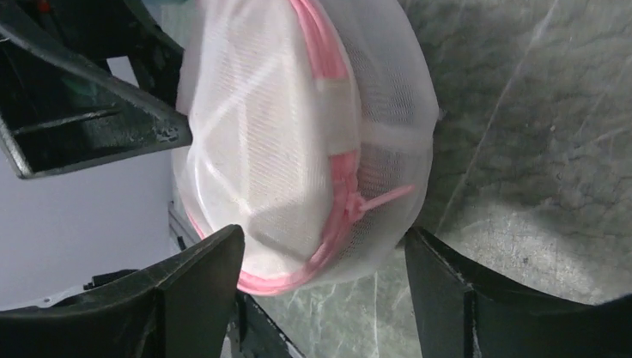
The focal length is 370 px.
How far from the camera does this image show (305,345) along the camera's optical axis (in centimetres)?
33.1

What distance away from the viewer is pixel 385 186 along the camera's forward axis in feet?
0.47

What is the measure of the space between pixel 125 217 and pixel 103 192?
0.06 metres

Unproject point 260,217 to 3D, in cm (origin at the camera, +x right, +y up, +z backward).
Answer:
(-2.2, -1.6, -15.3)

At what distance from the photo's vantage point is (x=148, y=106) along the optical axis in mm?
182

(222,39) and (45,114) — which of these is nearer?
(222,39)

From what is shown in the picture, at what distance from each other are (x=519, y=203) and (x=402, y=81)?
0.07 meters

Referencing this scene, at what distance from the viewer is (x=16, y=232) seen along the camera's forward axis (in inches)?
25.09

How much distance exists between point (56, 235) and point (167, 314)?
722 mm

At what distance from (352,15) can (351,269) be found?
0.324 feet

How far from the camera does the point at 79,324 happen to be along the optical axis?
0.187ft

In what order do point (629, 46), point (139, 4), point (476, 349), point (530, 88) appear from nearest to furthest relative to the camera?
point (476, 349) < point (629, 46) < point (530, 88) < point (139, 4)

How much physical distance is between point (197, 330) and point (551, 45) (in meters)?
0.16

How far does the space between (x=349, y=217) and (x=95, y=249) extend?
0.72 m

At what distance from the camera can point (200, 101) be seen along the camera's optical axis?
6.83 inches

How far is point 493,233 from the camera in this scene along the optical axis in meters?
0.16

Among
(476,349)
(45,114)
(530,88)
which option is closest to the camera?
(476,349)

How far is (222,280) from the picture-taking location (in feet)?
0.40

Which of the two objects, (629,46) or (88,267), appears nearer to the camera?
(629,46)

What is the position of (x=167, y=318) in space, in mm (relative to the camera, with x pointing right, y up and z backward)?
(-33, -31, -84)

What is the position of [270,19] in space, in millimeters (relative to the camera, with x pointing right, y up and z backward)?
(-16, 57, -135)

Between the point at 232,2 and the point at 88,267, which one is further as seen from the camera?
the point at 88,267

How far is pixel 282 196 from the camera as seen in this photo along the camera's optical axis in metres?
0.14
